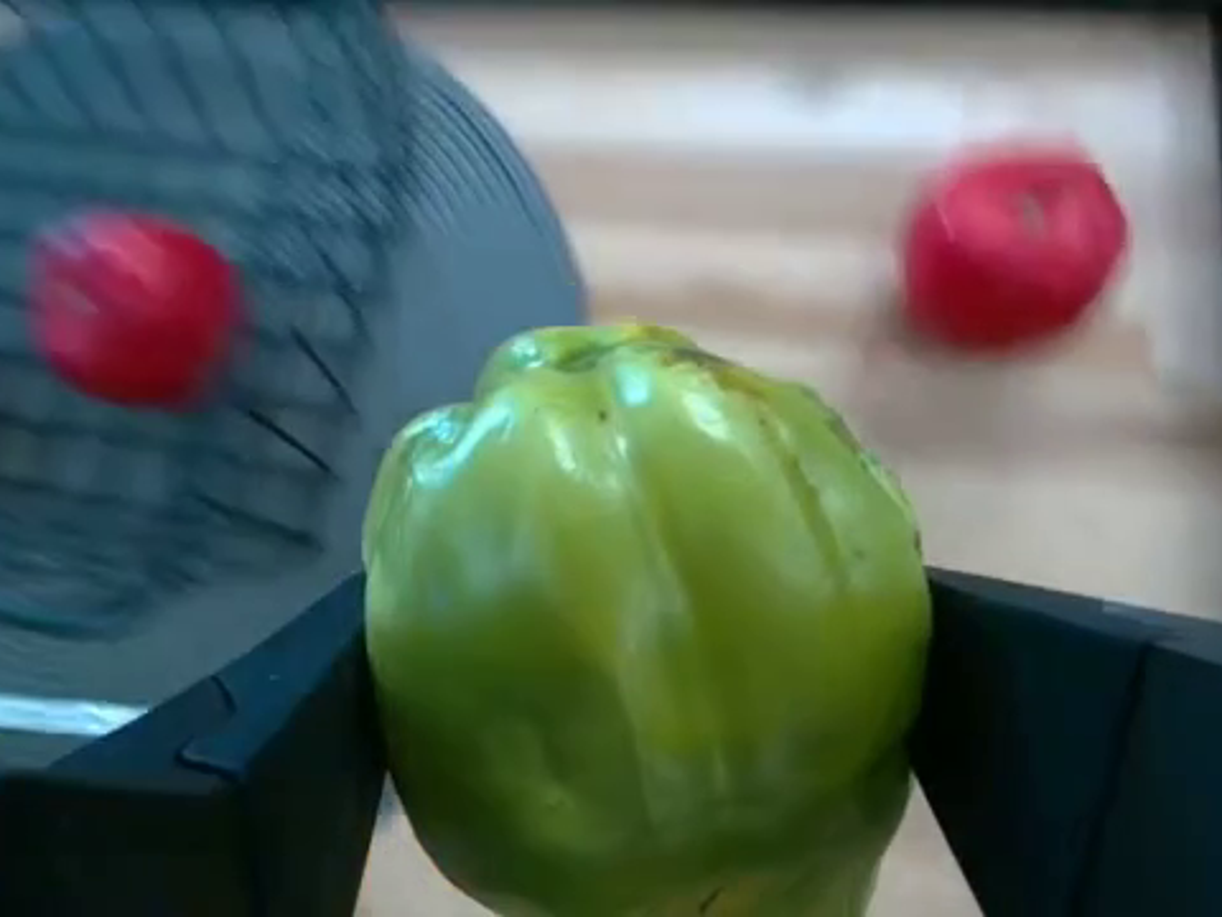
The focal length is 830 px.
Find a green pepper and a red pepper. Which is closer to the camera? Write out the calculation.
Green pepper: at (650, 599), depth ≈ 7.8 cm
Red pepper: at (1019, 230), depth ≈ 24.6 cm
Depths: 7.8 < 24.6
Answer: green pepper
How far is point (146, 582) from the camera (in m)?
0.309
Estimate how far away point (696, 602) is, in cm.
7.9
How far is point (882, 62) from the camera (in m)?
0.334
